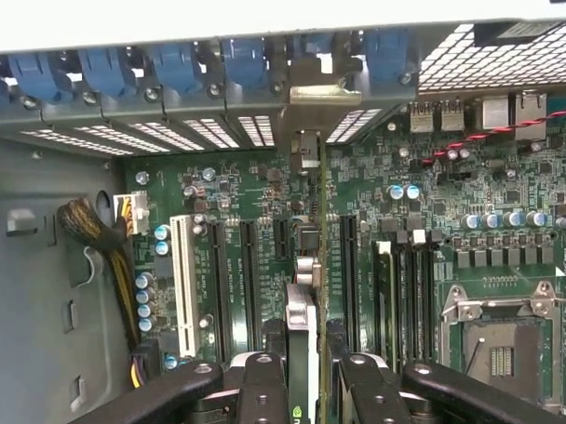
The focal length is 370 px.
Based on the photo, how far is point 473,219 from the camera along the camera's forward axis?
0.722 feet

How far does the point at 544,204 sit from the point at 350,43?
0.188 m

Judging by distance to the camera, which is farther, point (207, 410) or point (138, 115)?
point (138, 115)

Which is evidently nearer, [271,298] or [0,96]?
[0,96]

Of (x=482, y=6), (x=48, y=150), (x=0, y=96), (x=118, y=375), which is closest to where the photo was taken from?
(x=482, y=6)

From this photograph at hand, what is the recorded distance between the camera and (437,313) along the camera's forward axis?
0.231m

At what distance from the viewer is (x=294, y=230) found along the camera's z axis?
0.744 ft

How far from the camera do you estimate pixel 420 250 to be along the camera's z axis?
0.724 feet

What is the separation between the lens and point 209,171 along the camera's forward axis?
226 mm

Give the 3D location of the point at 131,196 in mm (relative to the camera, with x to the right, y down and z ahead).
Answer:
(-85, -9, 206)

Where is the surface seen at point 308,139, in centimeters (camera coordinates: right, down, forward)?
(1.0, -2.8, 14.4)

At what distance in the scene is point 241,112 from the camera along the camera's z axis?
12.6 centimetres

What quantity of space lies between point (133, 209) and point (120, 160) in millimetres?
42

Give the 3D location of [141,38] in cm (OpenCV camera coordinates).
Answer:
(-3.0, -3.6, 7.7)

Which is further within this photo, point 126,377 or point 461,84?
point 126,377

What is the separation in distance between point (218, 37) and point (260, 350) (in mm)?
195

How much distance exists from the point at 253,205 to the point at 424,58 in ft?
0.415

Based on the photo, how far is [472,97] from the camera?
0.198 metres

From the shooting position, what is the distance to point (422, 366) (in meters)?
0.102

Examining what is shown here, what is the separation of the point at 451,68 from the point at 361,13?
0.099 metres

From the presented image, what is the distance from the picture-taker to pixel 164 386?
9.0 cm

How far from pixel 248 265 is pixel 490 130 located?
15.7cm

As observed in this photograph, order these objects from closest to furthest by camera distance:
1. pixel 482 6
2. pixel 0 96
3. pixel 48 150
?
pixel 482 6
pixel 0 96
pixel 48 150
